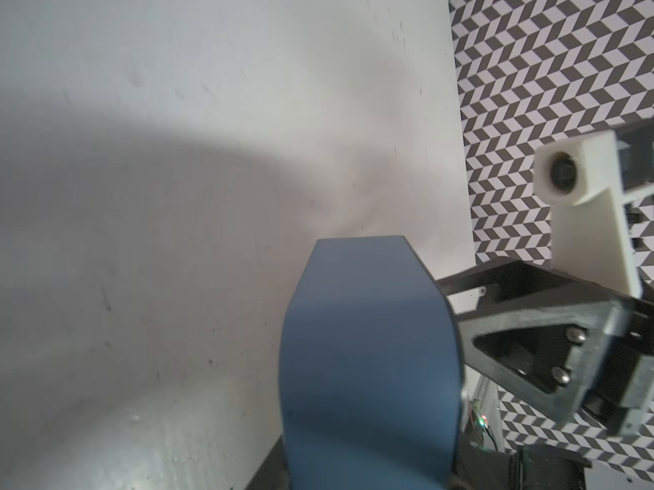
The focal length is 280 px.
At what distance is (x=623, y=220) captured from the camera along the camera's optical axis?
0.134m

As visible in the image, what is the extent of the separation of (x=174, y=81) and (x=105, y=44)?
0.99 inches

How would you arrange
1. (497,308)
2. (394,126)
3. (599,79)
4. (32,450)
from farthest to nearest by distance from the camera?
(599,79), (394,126), (497,308), (32,450)

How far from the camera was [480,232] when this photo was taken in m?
0.616

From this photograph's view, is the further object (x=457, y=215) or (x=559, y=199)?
(x=457, y=215)

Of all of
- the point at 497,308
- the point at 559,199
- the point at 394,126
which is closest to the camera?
the point at 497,308

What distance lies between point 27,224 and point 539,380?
0.716 feet

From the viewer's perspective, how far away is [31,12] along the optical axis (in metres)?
0.100

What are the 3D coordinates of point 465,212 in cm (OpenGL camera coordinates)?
(30.1, 6.6, -58.9)

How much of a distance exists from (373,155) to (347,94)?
0.194 feet

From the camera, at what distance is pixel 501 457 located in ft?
1.046

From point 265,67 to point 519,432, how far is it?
2.734 ft

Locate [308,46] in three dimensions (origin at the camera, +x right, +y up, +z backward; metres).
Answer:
(-0.013, 0.141, -0.218)

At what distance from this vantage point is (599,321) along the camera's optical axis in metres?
0.116

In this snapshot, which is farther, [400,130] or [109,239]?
[400,130]

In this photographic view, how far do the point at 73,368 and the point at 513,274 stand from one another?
9.13 inches

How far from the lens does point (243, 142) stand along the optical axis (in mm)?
162

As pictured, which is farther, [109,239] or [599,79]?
[599,79]

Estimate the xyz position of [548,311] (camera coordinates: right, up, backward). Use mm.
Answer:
(100, -28, -120)

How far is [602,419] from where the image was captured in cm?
13.1

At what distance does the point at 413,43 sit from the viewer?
0.404 metres

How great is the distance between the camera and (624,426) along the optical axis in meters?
0.126

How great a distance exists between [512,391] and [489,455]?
0.277ft
